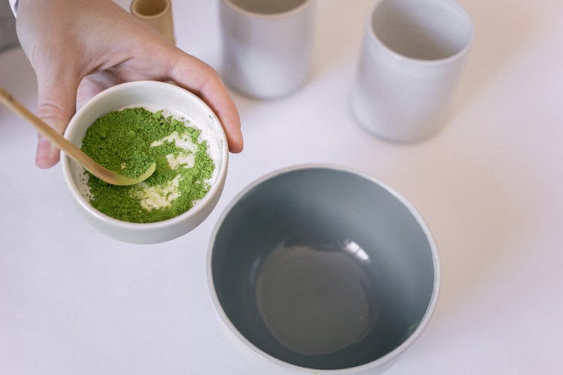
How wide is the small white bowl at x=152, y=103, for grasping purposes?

Approximately 10.1 centimeters.

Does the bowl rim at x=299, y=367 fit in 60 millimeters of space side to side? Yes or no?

no

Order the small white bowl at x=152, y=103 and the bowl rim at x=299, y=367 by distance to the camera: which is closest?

The closer one is the bowl rim.

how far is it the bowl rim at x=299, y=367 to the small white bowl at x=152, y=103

Close to 19.8 centimeters.

